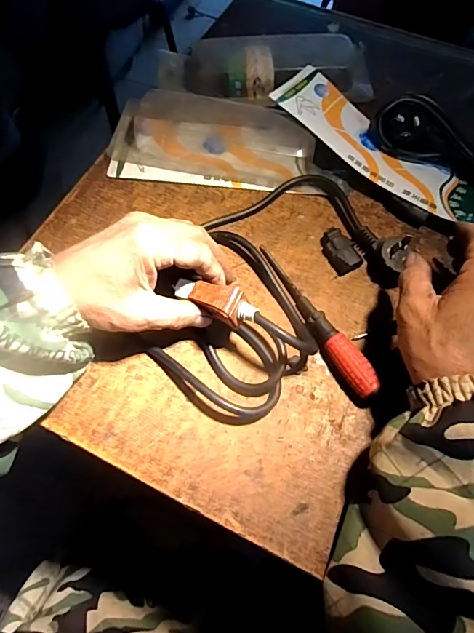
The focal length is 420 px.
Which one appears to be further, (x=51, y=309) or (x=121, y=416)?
(x=121, y=416)

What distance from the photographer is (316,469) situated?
1.048 ft

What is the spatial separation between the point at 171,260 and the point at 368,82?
1.220 ft

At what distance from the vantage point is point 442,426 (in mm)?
248

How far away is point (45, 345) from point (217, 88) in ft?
1.159

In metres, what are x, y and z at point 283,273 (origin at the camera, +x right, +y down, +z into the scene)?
(0.043, -0.039, 0.385)

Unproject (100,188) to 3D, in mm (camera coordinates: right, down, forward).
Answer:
(-139, -131, 429)

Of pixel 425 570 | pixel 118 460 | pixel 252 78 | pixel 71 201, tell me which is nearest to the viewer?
pixel 425 570

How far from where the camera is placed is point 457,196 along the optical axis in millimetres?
419

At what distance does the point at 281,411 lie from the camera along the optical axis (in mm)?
337

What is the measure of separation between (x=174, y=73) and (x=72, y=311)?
0.348 m

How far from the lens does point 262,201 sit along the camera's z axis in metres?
0.426

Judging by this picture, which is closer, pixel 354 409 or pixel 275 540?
pixel 275 540

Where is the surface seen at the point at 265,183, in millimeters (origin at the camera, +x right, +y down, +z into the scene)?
(30, -137, 433)

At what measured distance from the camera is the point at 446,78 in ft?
1.654

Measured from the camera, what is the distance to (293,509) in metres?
0.307

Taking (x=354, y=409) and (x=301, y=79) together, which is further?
(x=301, y=79)

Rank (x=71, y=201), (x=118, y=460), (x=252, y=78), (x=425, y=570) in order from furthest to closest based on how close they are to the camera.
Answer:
(x=252, y=78)
(x=71, y=201)
(x=118, y=460)
(x=425, y=570)

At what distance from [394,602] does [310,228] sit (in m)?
0.305

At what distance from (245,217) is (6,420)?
27.0 centimetres

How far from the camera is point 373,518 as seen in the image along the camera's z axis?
0.931 feet

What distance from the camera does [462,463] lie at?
24.6 cm

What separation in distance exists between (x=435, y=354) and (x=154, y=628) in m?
0.457
